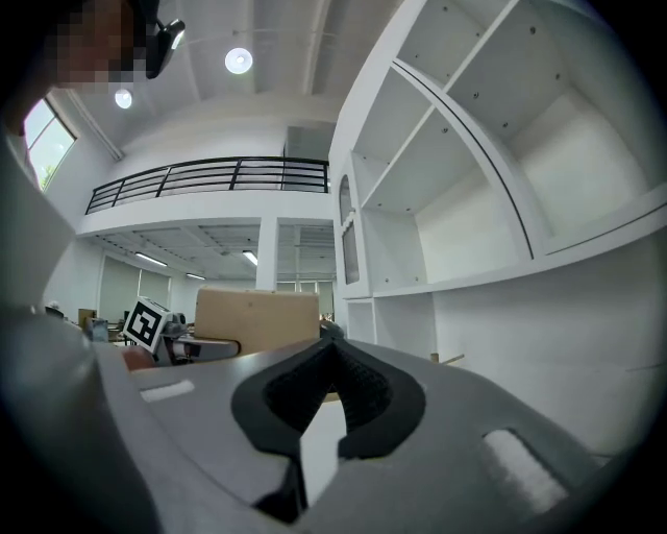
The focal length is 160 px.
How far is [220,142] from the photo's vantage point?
232.3cm

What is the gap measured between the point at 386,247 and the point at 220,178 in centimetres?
282.3

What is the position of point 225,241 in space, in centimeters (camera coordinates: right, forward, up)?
(-228.3, 289.4, 47.5)

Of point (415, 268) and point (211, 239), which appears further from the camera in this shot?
point (211, 239)

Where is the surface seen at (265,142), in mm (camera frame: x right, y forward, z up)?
(-1427, 2598, 2492)

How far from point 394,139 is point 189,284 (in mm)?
7223

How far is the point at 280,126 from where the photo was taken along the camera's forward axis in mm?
2540

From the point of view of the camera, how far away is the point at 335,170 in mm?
1918

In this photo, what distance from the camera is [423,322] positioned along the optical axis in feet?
1.594

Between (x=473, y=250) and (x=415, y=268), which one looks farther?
(x=415, y=268)

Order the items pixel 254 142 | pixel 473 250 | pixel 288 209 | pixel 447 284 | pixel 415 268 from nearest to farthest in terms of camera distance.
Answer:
pixel 447 284, pixel 473 250, pixel 415 268, pixel 288 209, pixel 254 142

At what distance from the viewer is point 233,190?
182.5 centimetres

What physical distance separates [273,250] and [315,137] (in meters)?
2.870

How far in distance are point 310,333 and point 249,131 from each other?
3.991 m

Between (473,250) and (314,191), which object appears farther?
(314,191)

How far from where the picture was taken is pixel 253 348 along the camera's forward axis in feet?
0.737

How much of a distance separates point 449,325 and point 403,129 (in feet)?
2.453

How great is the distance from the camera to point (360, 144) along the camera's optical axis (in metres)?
0.562

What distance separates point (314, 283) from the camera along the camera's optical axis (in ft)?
18.841

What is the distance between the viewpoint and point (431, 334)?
48.2cm

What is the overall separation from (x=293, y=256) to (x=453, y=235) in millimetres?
3470

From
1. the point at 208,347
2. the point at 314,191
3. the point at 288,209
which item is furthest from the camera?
the point at 314,191

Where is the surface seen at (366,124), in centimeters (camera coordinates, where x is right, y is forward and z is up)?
(11.8, 47.4, 52.6)
